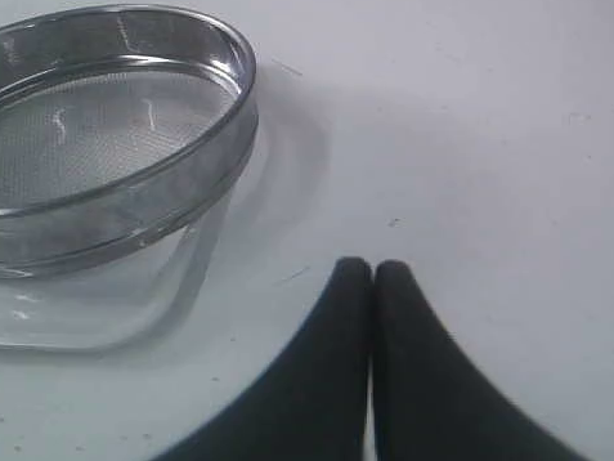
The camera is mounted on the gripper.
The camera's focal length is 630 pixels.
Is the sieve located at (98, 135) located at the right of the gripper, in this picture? No.
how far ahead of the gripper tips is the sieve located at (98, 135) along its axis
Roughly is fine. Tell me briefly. Estimated 290 mm.
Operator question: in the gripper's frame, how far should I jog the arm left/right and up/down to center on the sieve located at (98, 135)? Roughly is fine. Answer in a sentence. Shift 174 mm to the left and 71 mm down.
